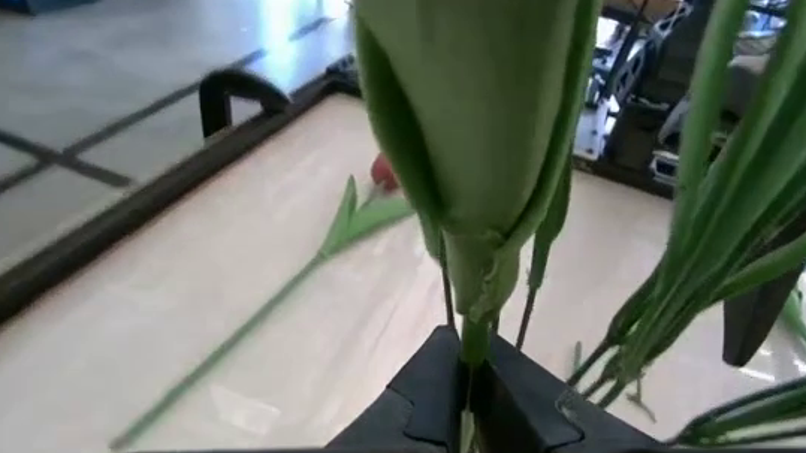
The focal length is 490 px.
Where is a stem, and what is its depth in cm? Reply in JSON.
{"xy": [301, 275], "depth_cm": 36.8}
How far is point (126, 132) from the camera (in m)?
1.833
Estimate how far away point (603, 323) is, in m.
0.384
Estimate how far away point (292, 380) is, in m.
0.304
